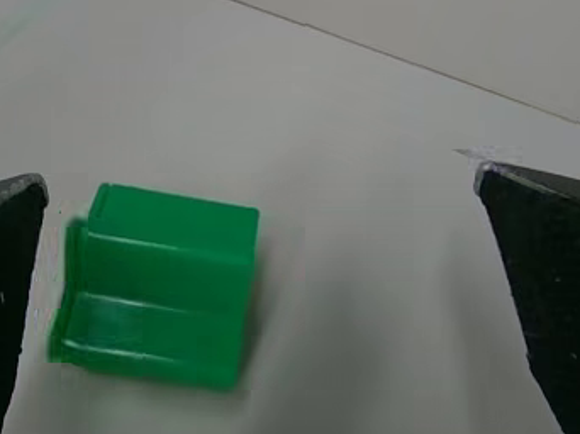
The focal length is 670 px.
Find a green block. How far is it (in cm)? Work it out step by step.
Location: (155, 287)
Edge pixels: (65, 271), (252, 301)
Apparent size = sqrt((252 - 65)^2 + (301 - 271)^2) = 189 px
Actual size: about 3.2 cm
Distance from the camera = focal length * actual size / apparent size = 670 * 3.2 / 189 = 11.3 cm
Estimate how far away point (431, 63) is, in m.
0.176
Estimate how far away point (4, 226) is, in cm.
8.3
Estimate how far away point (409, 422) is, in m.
0.109
